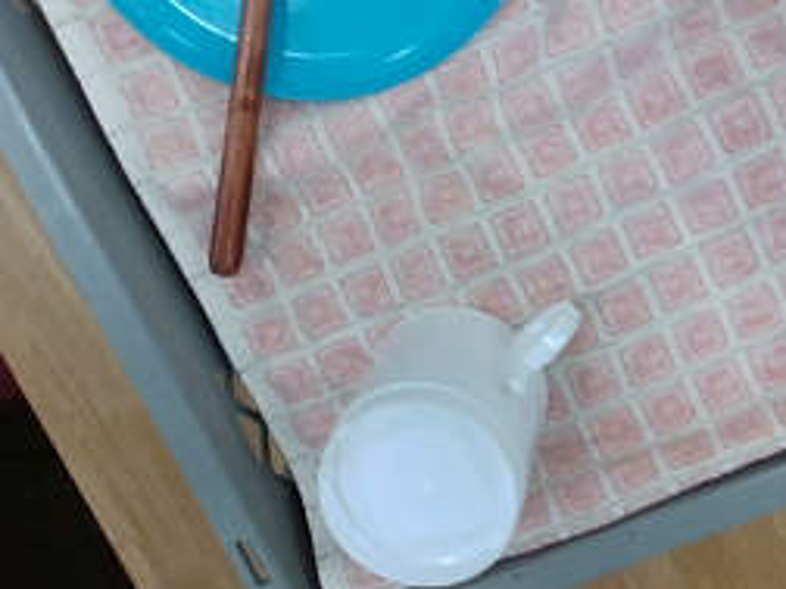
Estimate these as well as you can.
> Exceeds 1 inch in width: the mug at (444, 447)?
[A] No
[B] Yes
B
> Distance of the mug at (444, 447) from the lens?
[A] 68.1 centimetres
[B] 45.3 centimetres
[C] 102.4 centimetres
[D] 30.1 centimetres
D
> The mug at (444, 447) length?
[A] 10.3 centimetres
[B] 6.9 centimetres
A
